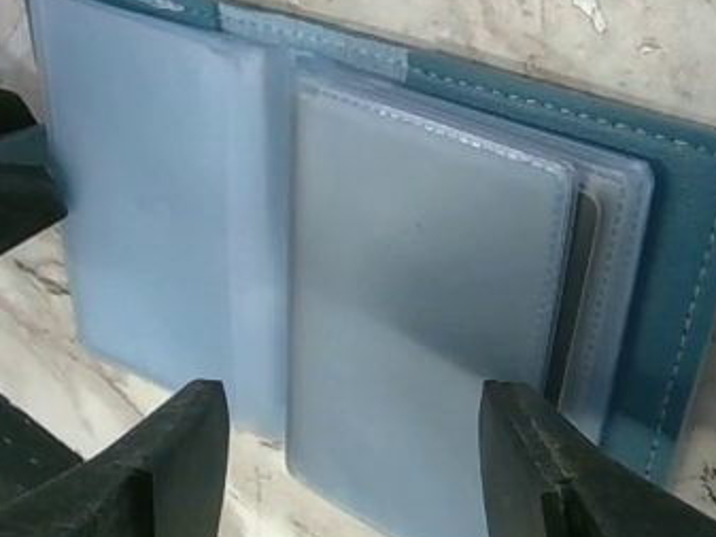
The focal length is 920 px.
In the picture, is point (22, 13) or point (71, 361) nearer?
point (22, 13)

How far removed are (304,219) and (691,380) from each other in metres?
0.07

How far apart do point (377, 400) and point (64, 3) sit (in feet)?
0.34

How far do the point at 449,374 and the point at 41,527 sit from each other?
90 mm

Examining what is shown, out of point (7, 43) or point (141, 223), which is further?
point (7, 43)

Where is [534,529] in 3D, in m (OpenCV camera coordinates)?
(0.019, 0.028, 0.098)

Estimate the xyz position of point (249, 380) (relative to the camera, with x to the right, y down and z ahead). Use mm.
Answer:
(-24, 25, 208)

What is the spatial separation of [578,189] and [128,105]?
99mm

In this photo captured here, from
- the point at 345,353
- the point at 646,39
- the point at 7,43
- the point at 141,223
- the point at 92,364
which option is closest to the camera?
the point at 646,39

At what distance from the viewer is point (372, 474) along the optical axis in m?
0.19

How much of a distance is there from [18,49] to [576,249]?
0.513ft

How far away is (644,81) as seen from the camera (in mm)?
133

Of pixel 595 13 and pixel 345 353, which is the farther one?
pixel 345 353

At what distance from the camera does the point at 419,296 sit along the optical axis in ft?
0.53

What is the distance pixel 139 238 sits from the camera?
0.21m

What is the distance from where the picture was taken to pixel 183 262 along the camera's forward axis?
0.659ft

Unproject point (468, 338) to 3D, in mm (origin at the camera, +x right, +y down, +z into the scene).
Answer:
(19, 12, 158)

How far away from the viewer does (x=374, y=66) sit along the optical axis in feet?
0.52

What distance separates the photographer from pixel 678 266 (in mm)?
138

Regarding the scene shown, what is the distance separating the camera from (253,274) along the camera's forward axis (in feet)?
0.63

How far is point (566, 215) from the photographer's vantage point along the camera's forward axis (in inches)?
5.39

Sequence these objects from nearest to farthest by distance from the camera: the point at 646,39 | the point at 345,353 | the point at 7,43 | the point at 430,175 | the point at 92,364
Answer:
the point at 646,39 < the point at 430,175 < the point at 345,353 < the point at 7,43 < the point at 92,364

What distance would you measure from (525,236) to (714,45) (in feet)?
0.13
